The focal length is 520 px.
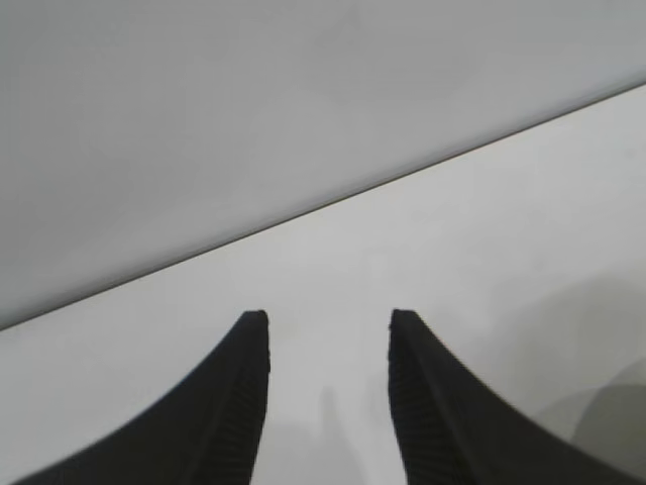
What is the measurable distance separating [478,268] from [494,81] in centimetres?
11.8

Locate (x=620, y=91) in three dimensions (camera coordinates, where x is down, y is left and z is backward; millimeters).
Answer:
(-105, -221, -398)

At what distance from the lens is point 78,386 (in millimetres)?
289

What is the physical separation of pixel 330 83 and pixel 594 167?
198 millimetres

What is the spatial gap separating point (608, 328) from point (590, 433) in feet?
0.199

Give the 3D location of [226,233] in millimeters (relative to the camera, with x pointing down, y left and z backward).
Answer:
(2, 67, -339)

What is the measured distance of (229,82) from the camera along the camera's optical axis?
9.49 inches

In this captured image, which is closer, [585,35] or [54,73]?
[54,73]

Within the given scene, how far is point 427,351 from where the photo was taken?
0.099 metres

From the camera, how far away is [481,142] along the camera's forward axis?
380 mm

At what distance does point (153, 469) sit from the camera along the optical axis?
0.205 feet

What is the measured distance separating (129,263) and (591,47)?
32.7 cm

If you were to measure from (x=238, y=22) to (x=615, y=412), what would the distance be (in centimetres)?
26.7

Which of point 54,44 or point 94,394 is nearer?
point 54,44

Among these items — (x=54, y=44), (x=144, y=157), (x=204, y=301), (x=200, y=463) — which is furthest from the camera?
(x=204, y=301)

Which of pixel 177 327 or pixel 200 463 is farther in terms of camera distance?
pixel 177 327

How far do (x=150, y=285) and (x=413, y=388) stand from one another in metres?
0.251

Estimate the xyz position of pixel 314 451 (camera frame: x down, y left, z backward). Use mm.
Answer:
(114, 7, -269)

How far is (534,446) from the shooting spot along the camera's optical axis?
70 mm

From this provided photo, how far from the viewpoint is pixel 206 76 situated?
23.3 cm

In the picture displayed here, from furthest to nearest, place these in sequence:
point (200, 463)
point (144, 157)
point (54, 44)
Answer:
point (144, 157)
point (54, 44)
point (200, 463)

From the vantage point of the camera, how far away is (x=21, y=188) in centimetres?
24.1

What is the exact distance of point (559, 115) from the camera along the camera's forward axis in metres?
0.383
